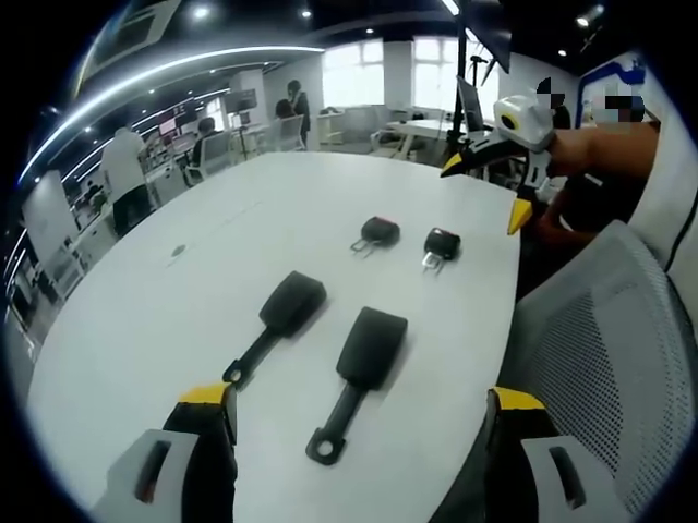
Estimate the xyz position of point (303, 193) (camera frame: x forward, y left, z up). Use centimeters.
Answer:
(51.0, 13.0, 19.7)

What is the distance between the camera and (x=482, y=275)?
0.301 metres

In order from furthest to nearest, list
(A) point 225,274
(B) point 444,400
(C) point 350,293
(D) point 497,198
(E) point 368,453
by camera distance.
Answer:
(D) point 497,198
(A) point 225,274
(C) point 350,293
(B) point 444,400
(E) point 368,453

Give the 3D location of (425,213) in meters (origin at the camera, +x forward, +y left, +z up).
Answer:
(0.425, -0.130, 0.124)

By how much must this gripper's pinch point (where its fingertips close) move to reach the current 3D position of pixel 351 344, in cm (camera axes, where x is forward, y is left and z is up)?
(9.3, 1.0, -0.5)

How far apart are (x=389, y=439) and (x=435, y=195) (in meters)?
0.481

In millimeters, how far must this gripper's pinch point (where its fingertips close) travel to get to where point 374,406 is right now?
95

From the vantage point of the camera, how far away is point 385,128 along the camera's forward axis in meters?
2.152

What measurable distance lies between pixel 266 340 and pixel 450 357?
0.200 meters

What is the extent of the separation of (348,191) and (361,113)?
231.7 centimetres

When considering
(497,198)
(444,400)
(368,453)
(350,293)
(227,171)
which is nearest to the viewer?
(368,453)

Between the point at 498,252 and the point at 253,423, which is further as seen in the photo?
the point at 498,252

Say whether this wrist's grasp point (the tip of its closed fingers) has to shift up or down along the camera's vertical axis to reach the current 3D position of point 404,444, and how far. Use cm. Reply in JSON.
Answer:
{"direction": "down", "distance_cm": 8.7}

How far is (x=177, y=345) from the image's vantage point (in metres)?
0.227

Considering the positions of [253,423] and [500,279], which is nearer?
[253,423]

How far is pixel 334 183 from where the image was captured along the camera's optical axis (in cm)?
54.2

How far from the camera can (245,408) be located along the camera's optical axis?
0.182 metres

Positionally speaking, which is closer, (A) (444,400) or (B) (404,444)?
(B) (404,444)

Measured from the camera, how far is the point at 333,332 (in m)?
0.247

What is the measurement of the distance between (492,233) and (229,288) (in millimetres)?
456

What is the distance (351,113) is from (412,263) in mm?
2635

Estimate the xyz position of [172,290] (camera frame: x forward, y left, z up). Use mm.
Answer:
(300, 317, -23)

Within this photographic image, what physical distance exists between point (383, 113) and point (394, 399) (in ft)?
9.100

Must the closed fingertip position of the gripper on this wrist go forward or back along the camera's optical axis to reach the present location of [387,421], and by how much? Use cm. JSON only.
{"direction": "forward", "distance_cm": 6.1}

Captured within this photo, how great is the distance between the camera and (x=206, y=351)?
0.741 ft

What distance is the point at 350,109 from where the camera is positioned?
217.7 centimetres

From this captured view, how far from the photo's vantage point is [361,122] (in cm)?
217.6
